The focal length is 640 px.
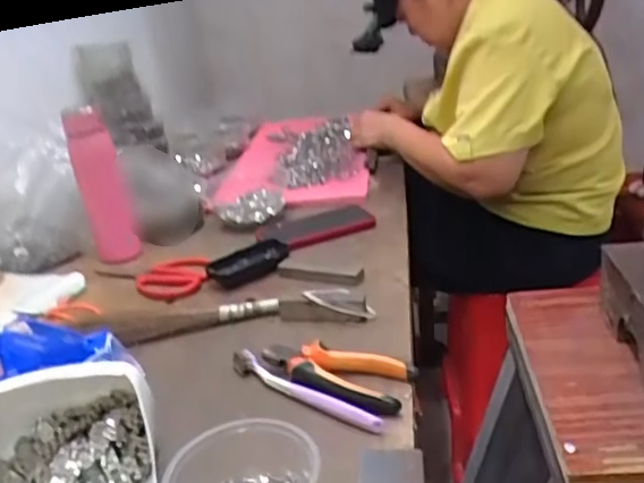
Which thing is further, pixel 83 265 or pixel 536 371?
pixel 83 265

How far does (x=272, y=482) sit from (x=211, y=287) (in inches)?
14.34

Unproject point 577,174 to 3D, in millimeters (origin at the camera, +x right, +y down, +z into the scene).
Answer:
(442, -117, 1107)

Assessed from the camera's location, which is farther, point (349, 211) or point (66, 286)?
point (349, 211)

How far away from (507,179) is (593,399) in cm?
56.2

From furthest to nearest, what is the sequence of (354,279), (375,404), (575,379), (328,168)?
(328,168) > (354,279) > (575,379) > (375,404)

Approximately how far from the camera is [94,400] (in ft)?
1.773

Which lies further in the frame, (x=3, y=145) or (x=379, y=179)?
(x=379, y=179)

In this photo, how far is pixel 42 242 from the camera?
0.932 metres

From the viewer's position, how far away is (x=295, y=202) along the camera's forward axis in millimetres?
1010

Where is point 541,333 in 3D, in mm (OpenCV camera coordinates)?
(236, 100, 691)

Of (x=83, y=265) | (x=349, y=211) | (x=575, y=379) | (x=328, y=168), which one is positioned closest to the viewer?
(x=575, y=379)

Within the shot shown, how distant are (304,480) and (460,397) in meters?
0.932

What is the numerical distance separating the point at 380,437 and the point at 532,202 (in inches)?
28.02

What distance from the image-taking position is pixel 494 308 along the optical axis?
1240 mm

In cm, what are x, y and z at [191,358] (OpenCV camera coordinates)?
(-13.5, 12.1, 66.2)

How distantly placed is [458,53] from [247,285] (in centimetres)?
64.1

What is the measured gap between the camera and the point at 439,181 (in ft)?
3.582

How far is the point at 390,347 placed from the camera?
26.91 inches

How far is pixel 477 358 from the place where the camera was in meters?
1.292

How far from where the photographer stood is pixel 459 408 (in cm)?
133.7

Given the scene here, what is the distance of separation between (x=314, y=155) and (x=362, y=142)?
0.464 ft

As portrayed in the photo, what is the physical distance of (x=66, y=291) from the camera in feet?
2.691
